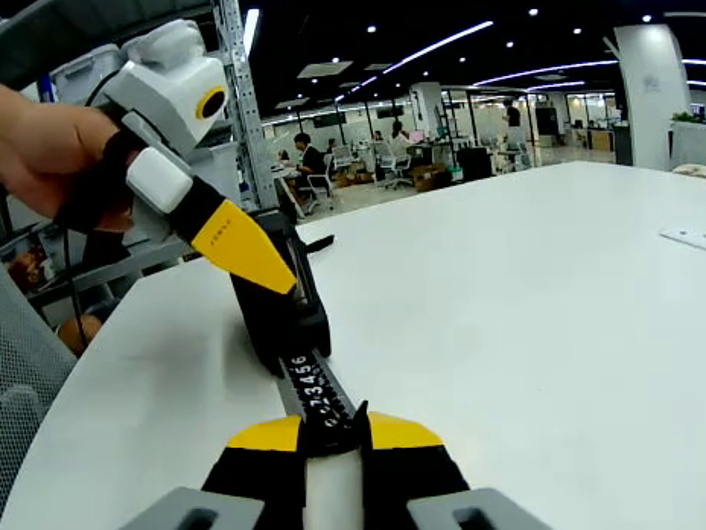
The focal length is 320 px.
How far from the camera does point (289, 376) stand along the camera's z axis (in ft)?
0.485

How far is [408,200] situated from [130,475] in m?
0.551

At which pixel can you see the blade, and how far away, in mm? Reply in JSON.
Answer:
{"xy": [317, 396], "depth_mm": 131}

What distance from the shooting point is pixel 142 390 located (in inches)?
6.59

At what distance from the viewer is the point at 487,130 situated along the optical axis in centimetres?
490.9

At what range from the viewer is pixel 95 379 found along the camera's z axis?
181mm

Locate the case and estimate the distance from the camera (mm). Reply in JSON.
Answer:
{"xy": [288, 331], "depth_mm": 162}

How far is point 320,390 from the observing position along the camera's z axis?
13.5cm

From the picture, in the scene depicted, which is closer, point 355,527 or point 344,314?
point 355,527

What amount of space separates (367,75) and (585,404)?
5.991 metres

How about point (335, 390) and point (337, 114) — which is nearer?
point (335, 390)

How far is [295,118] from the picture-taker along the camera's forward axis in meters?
5.154

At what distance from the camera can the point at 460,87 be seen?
501.4 cm

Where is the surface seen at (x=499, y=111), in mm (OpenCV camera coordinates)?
(2617, -2672, 4785)

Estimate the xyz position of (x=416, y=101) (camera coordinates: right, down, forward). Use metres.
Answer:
(1.135, -2.857, 5.048)

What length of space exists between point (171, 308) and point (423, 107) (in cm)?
559.2

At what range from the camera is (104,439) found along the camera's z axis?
0.402 ft

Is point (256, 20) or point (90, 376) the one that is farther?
point (256, 20)

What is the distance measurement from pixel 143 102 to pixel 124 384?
18.8 cm
